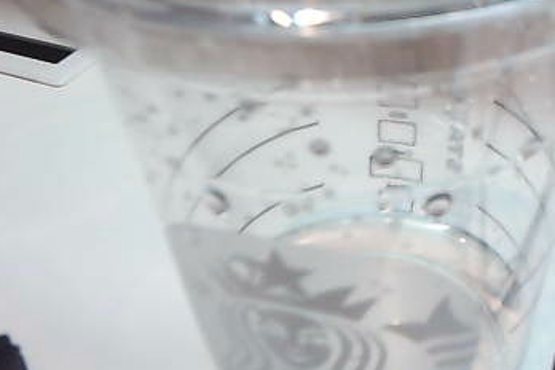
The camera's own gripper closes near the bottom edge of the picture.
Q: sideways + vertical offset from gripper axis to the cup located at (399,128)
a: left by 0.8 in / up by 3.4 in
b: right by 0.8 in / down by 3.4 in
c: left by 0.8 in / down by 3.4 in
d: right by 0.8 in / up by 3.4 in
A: b: right by 0.8 in / down by 3.4 in
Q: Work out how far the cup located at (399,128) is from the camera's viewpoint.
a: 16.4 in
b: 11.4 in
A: b: 11.4 in
